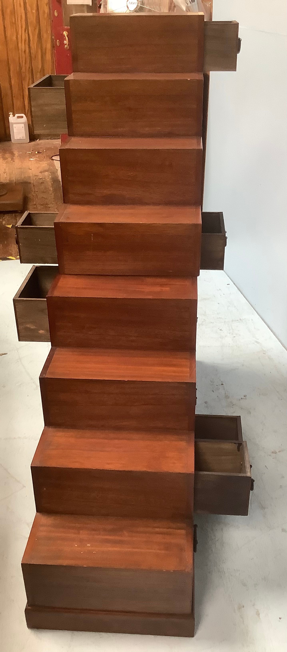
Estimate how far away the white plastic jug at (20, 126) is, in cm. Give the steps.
Endpoints: (17, 113), (21, 142)
Physical span: about 31.1 cm
Span in the image = sqrt((21 - 17)^2 + (142 - 113)^2) = 29 px
Focal length: about 560 px
Depth = focal length * physical span / span in the image = 560 * 31.1 / 29 = 600.6 cm
